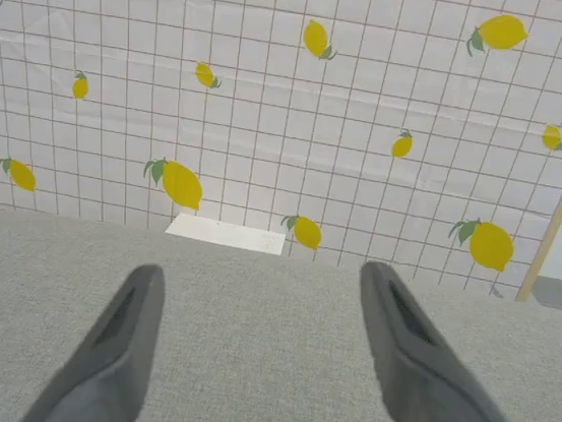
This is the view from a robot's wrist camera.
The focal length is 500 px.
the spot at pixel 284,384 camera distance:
0.30 m
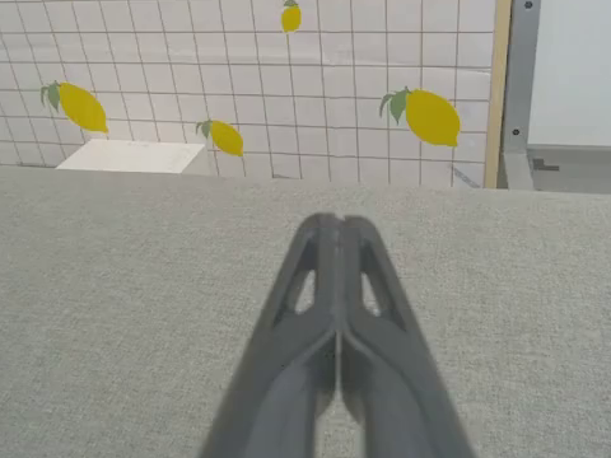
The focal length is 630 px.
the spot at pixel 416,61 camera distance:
0.88 m
